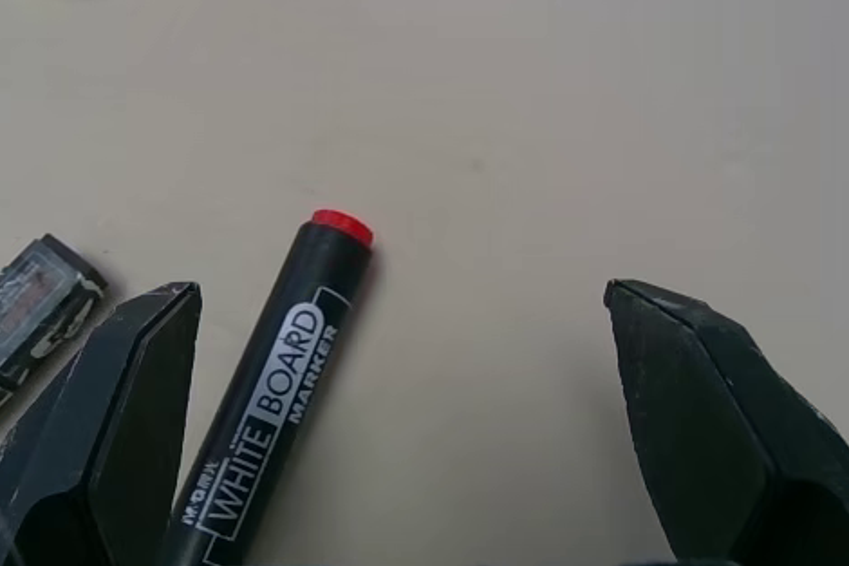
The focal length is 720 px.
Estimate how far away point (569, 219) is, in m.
0.180
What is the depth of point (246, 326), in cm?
16.3
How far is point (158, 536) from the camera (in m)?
0.099
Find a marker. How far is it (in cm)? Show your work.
Location: (257, 411)
Edges: (201, 449), (274, 481)
Span in the image = sqrt((274 - 201)^2 + (481 - 449)^2) = 80 px
True span: about 1.6 cm
Depth = focal length * true span / span in the image = 720 * 1.6 / 80 = 14.4 cm
